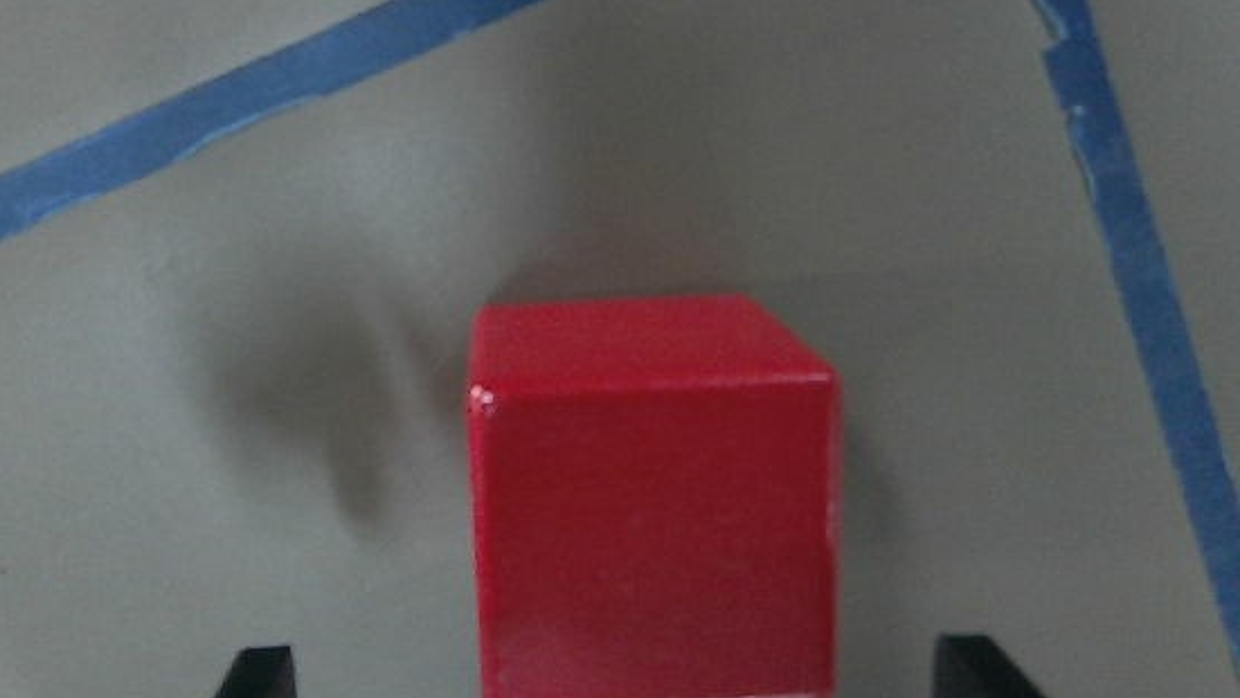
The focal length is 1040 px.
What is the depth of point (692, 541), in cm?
13.6
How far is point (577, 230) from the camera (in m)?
0.180
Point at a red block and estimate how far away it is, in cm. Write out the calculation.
Position in the image: (658, 437)
Edges: (475, 512), (837, 496)
Apparent size = sqrt((837 - 475)**2 + (512 - 496)**2) = 362 px
Physical size ~ 4.7 cm
Depth = focal length * physical size / apparent size = 1040 * 4.7 / 362 = 13.5 cm
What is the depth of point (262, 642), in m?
0.192
